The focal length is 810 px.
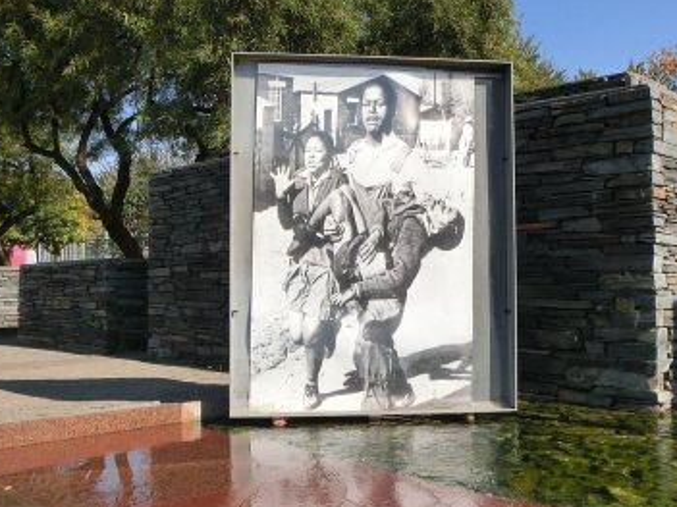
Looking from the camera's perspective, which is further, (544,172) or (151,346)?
(151,346)

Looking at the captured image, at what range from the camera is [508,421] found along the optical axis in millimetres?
6251

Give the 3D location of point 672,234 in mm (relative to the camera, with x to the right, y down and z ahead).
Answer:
(2775, -160, 6619)

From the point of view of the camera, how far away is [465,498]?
13.3 ft

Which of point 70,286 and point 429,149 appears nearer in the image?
point 429,149

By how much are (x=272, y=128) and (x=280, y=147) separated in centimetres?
16

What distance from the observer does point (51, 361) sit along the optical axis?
11.6 m

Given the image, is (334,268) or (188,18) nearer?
(334,268)

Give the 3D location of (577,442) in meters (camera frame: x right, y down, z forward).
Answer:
(1.61, 1.27, 5.39)

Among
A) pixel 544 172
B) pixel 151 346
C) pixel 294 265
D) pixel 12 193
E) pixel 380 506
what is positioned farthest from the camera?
pixel 12 193

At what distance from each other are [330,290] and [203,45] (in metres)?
9.01

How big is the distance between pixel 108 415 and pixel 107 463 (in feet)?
2.91

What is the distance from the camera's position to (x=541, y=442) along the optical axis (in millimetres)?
5425

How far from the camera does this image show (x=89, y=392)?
8.10m

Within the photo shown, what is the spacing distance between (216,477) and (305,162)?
254cm

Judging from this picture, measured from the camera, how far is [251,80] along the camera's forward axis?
617 centimetres

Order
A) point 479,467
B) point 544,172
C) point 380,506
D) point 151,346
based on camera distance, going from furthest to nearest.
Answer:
point 151,346 > point 544,172 > point 479,467 > point 380,506

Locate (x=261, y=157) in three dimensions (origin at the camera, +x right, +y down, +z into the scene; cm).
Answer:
(-58, -73, 612)

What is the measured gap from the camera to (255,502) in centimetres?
408

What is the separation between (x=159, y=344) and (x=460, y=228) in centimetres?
642

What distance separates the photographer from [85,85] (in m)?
17.6

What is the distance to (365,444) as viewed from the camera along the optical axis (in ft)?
18.0

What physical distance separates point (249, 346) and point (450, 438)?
1.63 m
